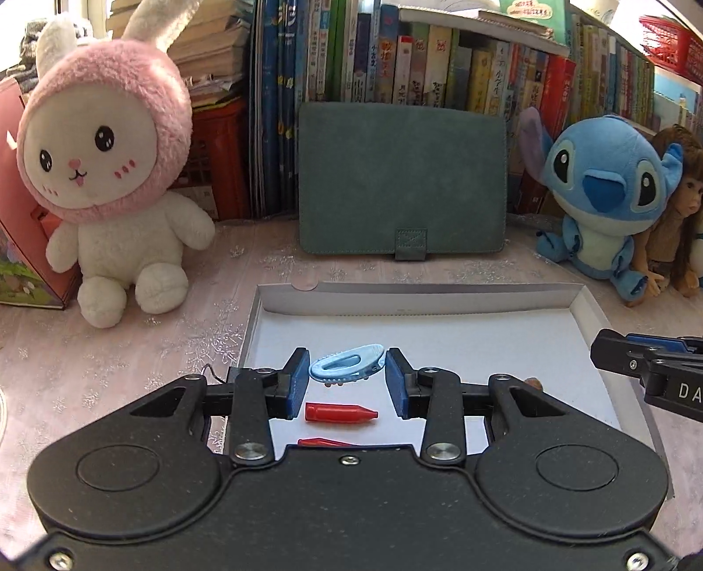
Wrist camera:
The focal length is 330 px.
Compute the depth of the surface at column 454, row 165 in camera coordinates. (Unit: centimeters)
Approximately 30 cm.

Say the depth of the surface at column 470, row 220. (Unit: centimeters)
32 cm or so.

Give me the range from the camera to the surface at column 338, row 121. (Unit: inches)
Estimated at 11 in.

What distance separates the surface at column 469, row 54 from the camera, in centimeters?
Somewhere near 29 cm.

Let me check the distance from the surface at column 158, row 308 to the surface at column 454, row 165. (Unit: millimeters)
The distance is about 303 mm.

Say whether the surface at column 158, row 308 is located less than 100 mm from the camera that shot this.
no

